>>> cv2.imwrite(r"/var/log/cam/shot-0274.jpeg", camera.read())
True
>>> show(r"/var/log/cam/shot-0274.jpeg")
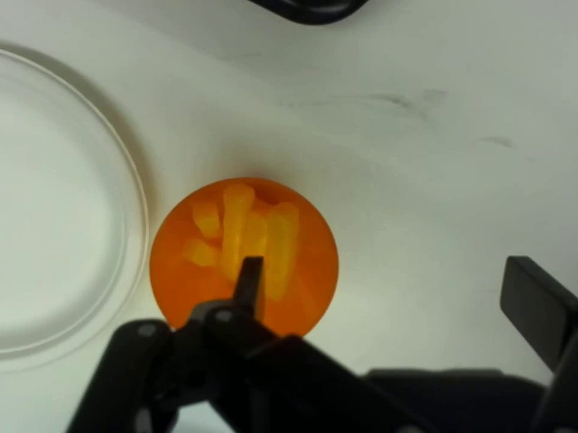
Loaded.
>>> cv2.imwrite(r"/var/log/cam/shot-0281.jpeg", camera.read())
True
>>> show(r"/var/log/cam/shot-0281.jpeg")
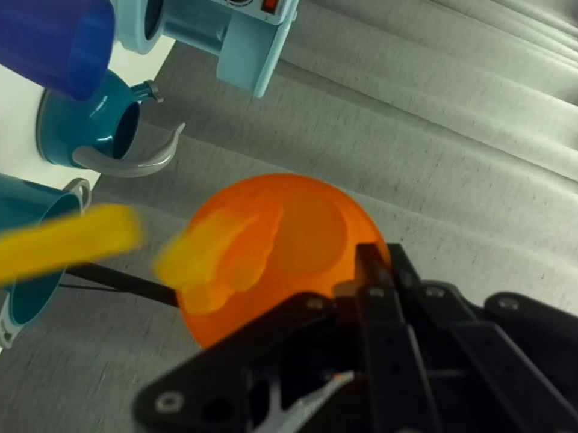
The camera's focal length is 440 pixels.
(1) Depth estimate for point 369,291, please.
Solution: 12.7 cm
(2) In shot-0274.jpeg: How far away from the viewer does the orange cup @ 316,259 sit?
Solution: 20.5 cm
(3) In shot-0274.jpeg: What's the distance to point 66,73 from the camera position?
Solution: 23.5 cm
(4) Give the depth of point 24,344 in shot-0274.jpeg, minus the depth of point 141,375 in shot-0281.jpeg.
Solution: -56.3 cm
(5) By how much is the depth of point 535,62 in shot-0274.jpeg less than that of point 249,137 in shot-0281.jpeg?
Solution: 95.2 cm
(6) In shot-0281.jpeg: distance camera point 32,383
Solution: 76.4 cm
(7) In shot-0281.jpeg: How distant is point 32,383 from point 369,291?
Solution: 83.2 cm
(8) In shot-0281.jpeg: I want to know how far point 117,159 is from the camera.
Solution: 47.9 cm
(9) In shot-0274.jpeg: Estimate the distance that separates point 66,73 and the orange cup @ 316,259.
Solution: 16.4 cm
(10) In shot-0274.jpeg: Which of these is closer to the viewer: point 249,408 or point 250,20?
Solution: Point 249,408
